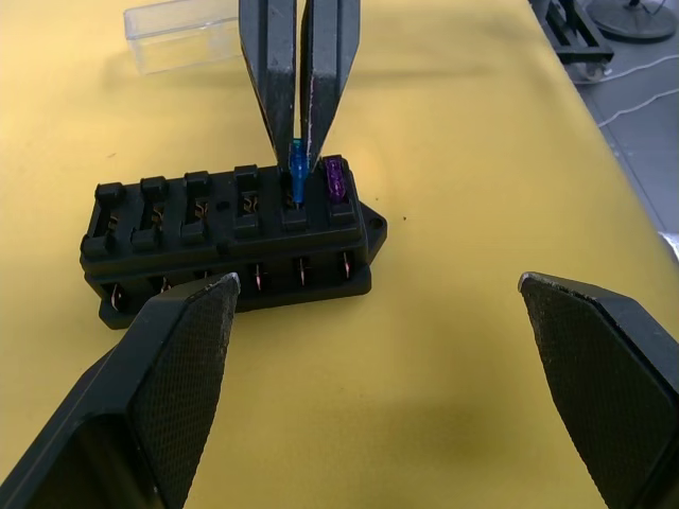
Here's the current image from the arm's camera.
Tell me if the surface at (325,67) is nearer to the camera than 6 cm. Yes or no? No.
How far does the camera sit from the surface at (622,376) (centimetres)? Estimated at 6.5 cm.
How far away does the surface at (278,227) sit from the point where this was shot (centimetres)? Roughly 12.6 cm.
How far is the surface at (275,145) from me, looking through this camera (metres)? I'd estimate 0.119 m.
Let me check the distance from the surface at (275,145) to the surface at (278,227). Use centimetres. Approximately 2.4 cm.
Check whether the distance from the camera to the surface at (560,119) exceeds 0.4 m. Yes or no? No.
